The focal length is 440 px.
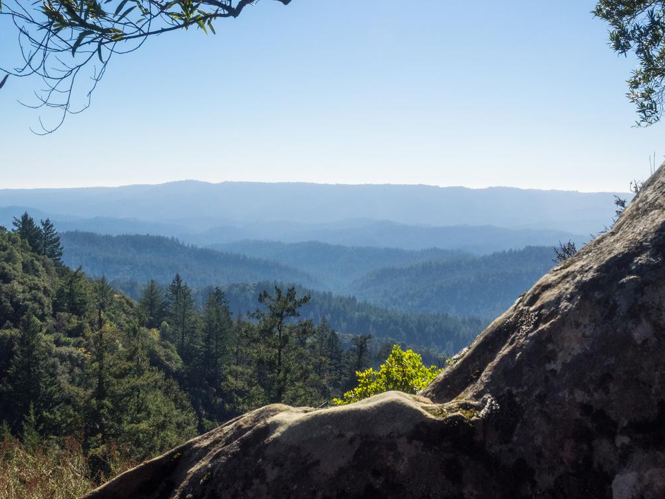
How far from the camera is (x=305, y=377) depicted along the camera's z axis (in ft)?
121

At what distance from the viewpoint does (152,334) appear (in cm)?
7128

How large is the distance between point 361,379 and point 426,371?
8.17 feet

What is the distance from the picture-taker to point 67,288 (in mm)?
70850

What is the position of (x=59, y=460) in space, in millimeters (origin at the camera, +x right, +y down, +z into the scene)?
(-6598, 5089, 10701)

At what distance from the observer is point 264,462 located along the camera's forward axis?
321 cm

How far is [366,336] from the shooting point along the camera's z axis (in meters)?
60.7

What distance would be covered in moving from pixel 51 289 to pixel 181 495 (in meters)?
80.6

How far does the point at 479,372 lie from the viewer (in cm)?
375

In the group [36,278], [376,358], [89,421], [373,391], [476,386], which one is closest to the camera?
[476,386]

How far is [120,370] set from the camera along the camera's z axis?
29.4 m

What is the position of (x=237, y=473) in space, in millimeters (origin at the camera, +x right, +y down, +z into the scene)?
(-683, 1607, 3216)

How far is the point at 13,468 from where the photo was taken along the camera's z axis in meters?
9.35

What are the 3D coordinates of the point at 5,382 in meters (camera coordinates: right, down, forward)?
(-34.82, 14.08, 46.80)

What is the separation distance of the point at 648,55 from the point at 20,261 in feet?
284

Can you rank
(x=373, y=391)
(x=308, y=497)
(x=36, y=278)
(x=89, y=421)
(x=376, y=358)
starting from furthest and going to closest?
(x=36, y=278)
(x=376, y=358)
(x=89, y=421)
(x=373, y=391)
(x=308, y=497)

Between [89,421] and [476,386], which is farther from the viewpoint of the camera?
[89,421]

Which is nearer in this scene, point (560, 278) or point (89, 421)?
point (560, 278)

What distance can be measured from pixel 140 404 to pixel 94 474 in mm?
25331

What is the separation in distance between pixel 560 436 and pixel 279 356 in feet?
93.9

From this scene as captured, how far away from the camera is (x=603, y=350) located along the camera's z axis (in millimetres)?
2944

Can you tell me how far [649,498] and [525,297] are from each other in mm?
1861

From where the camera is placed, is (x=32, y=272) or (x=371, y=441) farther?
(x=32, y=272)
